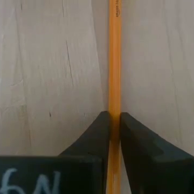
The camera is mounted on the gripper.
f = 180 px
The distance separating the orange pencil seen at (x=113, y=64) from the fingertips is 4 cm.
